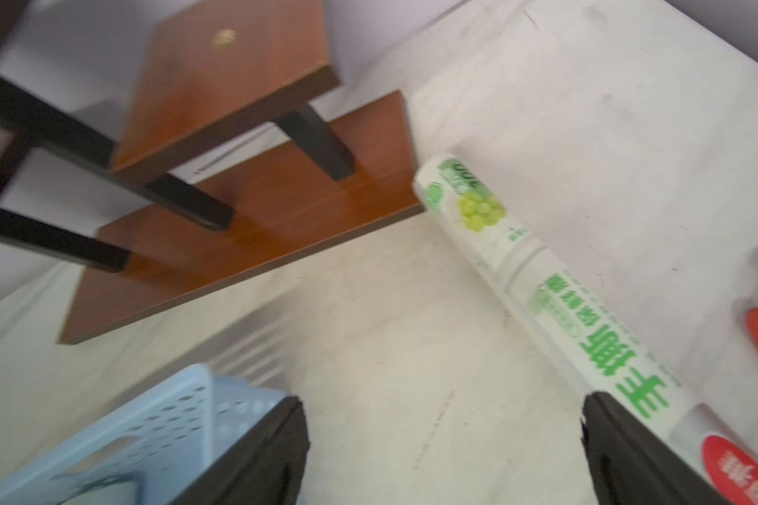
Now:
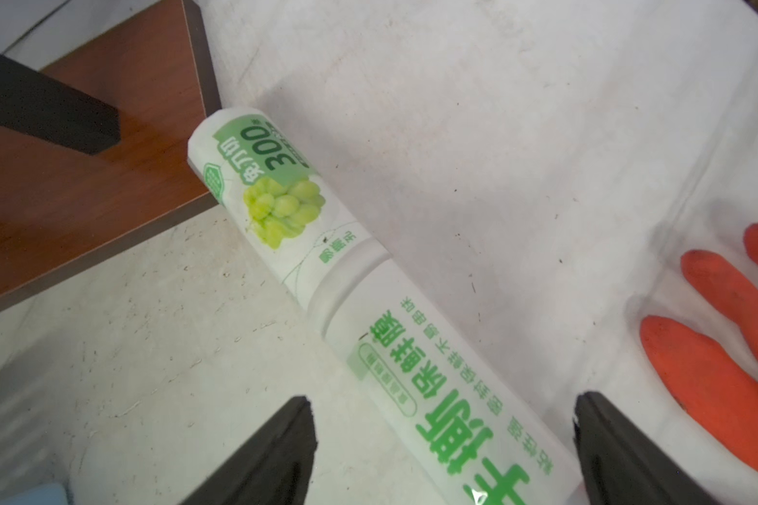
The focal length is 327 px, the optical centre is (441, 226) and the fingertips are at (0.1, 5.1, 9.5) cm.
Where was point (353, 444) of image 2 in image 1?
[506, 388]
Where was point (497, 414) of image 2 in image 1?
[638, 345]
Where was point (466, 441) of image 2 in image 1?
[617, 355]
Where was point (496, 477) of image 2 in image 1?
[641, 380]
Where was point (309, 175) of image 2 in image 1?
[493, 194]
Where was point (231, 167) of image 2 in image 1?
[449, 185]
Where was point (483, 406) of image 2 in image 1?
[627, 338]
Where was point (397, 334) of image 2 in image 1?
[563, 287]
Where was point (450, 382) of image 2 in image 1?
[603, 319]
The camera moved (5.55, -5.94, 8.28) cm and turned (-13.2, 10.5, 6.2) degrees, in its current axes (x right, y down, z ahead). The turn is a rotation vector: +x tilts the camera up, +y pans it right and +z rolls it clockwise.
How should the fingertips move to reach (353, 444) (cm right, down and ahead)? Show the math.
Match in image 1: (506, 388)
Lens distortion: small
With the camera's turn undone = (506, 388) rotated by (13.2, -10.5, -6.2) degrees = (454, 296)
Parallax in y = 296 − 444 = -148 px
Pixels from centre = 296 − 226 = 70 px
Depth = (focal length × move down − pixels from centre × move ahead) / parallax = (327 × (-5.94) − 70 × 8.28) / (-148) = (-1942.38 − 579.6) / (-148) = -2521.98 / (-148) = 17.0 cm
Right of the camera ≈ -4.6 cm
Down from the camera ≈ 10.6 cm
Offset = (right, down, depth) − fingertips = (-4.6, 10.6, 17.0) − (0.1, 5.1, 9.5) = (-4.7, 5.5, 7.5) cm
Is that point where the fingertips would close? no
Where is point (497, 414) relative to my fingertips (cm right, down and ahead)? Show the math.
Match in image 1: (638, 345)
Lens distortion: small
With the camera's turn undone = (638, 345) rotated by (13.2, -10.5, -6.2) degrees = (563, 243)
Parallax in y = 243 − 414 = -171 px
Pixels from centre = 243 − 226 = 17 px
Depth = (focal length × move down − pixels from centre × move ahead) / parallax = (327 × (-5.94) − 17 × 8.28) / (-171) = (-1942.38 − 140.76) / (-171) = -2083.14 / (-171) = 12.2 cm
Right of the camera ≈ 2.1 cm
Down from the camera ≈ 6.6 cm
Offset = (right, down, depth) − fingertips = (2.1, 6.6, 12.2) − (0.1, 5.1, 9.5) = (2.0, 1.5, 2.7) cm
Is that point where the fingertips would close? no
